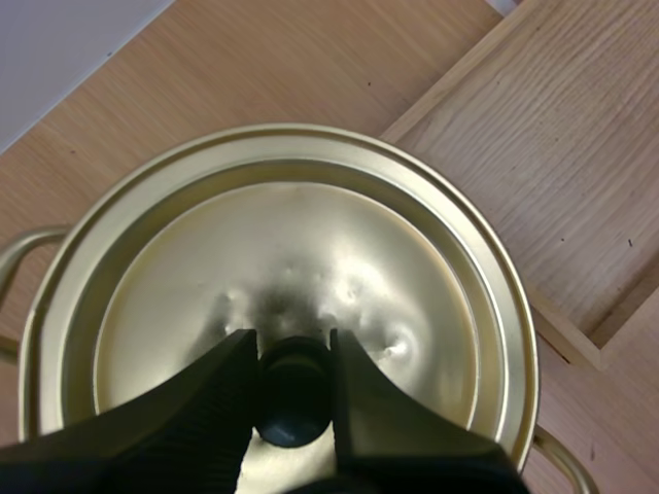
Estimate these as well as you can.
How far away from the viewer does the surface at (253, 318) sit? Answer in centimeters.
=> 14.1
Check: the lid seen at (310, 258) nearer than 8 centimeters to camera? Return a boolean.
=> False
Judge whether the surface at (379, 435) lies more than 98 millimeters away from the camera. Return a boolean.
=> False
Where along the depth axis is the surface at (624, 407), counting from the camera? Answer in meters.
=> 0.217
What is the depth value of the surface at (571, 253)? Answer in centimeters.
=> 21.6
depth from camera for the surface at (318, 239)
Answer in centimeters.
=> 14.3
